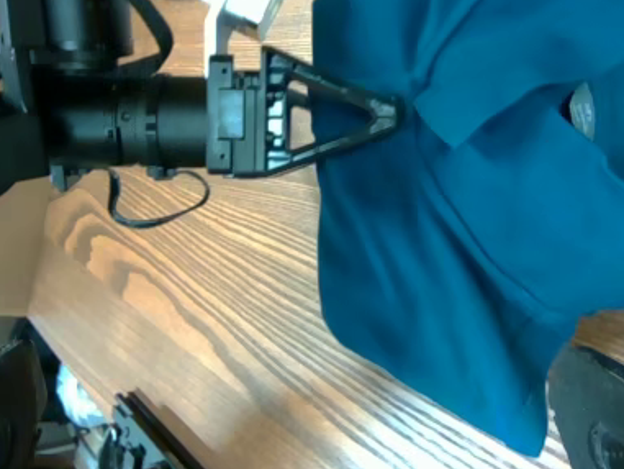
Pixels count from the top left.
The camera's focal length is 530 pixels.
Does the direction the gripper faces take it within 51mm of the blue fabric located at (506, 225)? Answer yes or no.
no
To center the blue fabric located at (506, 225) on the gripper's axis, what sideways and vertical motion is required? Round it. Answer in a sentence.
The in-plane displacement from the gripper axis to the blue fabric located at (506, 225) amounts to 10cm right and 7cm down.
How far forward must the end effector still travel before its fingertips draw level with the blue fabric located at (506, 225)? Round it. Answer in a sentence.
The axial distance from the jaws to the blue fabric located at (506, 225) is 17cm.
